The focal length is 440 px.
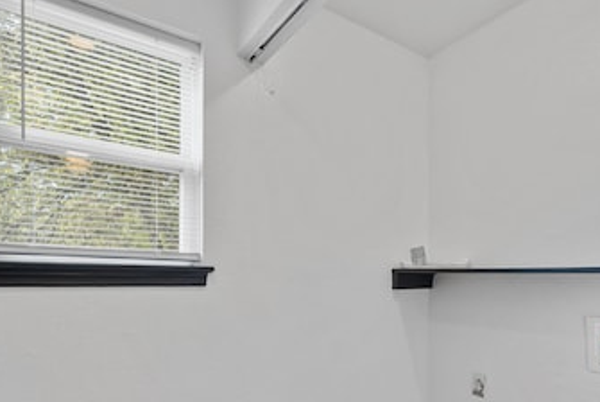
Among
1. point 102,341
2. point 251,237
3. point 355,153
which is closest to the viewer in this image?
point 102,341

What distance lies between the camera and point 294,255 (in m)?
2.01

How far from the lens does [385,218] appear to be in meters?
2.32

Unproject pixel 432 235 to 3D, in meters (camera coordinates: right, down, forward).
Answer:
(0.76, 0.21, 2.45)

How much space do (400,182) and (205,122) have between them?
1.08 meters

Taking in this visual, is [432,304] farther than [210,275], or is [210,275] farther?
[432,304]

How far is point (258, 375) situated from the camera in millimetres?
1829

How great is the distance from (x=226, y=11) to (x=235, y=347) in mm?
1380

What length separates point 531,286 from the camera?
1875 millimetres

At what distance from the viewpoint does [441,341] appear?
227 cm

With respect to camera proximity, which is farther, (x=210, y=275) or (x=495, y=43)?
(x=495, y=43)

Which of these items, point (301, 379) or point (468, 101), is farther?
point (468, 101)

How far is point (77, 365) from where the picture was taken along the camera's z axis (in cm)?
151

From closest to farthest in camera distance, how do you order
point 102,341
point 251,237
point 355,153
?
1. point 102,341
2. point 251,237
3. point 355,153

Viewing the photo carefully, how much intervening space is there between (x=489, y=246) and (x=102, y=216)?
5.59 ft

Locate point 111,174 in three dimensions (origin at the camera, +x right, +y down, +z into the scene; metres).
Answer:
(-0.66, -0.08, 1.71)

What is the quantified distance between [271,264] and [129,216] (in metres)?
0.59

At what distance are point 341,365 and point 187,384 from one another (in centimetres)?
74

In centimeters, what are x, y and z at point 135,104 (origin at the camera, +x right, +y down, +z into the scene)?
(-59, -33, 179)

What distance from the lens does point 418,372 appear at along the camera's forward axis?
2290 mm

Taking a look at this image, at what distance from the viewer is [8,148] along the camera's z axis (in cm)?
157

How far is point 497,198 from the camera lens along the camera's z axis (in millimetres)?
2113

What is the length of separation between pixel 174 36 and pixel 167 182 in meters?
0.56
